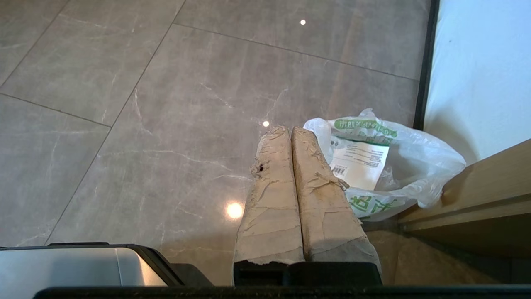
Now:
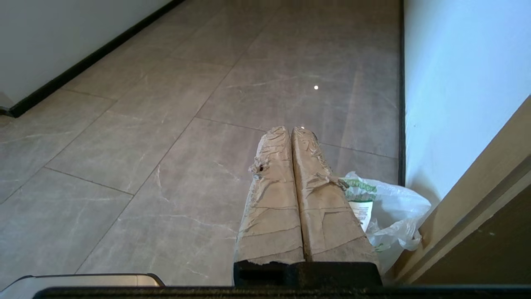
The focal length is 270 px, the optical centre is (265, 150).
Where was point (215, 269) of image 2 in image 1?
[209, 210]
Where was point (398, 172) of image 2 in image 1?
[417, 99]
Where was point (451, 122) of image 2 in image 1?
[518, 50]
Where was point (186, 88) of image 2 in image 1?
out of view
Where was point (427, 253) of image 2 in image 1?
[447, 212]
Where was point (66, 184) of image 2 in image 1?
[30, 114]
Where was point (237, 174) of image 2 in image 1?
[228, 99]
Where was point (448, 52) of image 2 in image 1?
out of view
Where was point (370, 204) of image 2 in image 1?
[385, 149]
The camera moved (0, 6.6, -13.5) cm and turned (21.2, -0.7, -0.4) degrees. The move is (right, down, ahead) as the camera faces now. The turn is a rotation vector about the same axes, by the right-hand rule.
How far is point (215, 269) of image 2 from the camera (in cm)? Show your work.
In image 1: (209, 210)
Lens distortion: small
With the camera's turn undone = (209, 210) rotated by (-21.2, 0.7, 0.4) degrees = (202, 329)
Shift in y = 329 - 269 = 60 px
Pixels from centre = 329 - 150 = 179 px
Depth = (focal length · move down - pixels from centre · move ahead) / shift = (270 · 6.6 - 179 · (-13.5)) / 60 = (1782 - (-2416.5)) / 60 = 4198.5 / 60 = 70.0 cm
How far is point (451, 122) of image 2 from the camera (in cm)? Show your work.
In image 1: (518, 50)
Lens distortion: small
With the camera's turn undone = (518, 50) rotated by (-21.2, 0.7, 0.4) degrees = (509, 155)
Shift in x = 509 - 451 = 58 px
Pixels from centre = 509 - 265 = 244 px
Depth = (focal length · move right - pixels from centre · move ahead) / shift = (270 · 0 - 244 · (-13.5)) / 58 = (0 - (-3294)) / 58 = 3294 / 58 = 56.8 cm
